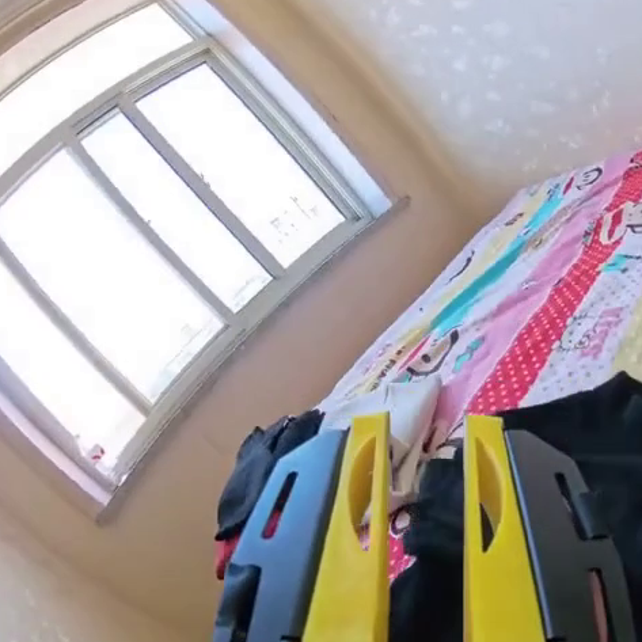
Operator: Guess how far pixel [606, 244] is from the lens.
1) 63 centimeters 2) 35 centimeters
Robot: 1
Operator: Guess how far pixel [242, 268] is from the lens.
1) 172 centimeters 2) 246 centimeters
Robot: 1
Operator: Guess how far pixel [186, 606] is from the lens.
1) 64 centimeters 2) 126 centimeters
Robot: 2
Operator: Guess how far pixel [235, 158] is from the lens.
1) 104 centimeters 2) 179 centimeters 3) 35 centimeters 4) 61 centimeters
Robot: 2
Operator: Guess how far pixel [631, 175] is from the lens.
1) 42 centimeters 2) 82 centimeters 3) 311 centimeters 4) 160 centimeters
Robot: 2
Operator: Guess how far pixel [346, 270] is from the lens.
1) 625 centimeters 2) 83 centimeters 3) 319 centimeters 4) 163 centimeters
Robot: 4
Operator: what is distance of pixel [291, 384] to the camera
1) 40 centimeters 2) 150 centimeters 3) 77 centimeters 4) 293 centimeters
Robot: 2
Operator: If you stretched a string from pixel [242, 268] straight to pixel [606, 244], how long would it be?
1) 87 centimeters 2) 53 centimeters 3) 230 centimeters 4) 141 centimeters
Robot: 4
